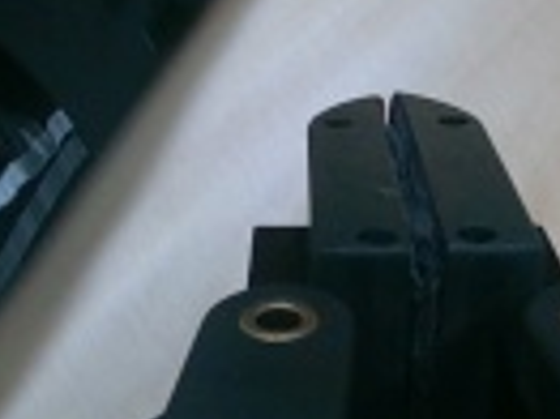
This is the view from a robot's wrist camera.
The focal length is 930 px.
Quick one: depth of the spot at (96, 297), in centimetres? 16.7 cm
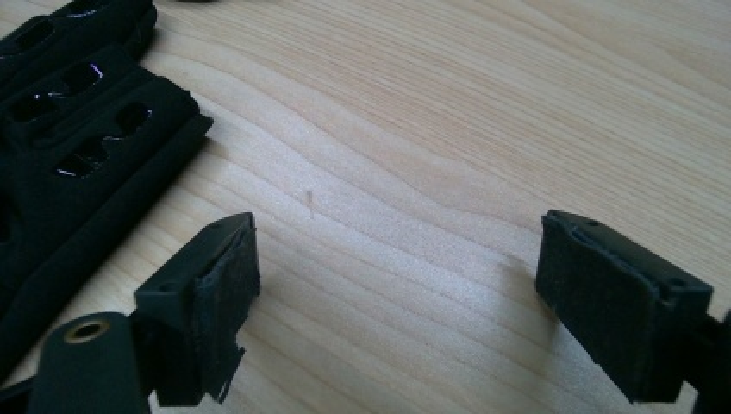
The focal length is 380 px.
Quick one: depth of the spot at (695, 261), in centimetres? 10.9 cm
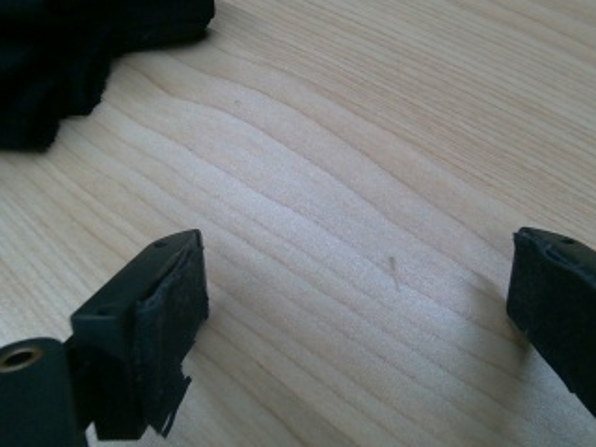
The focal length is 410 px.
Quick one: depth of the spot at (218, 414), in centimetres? 9.3 cm
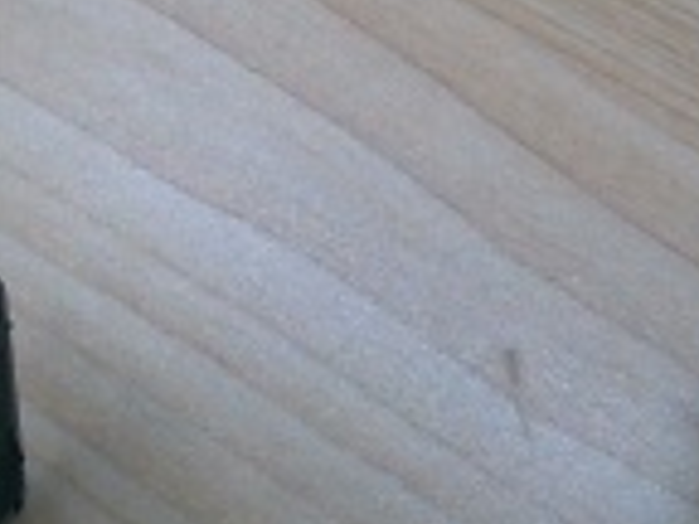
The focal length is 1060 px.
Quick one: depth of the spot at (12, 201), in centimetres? 11.8 cm
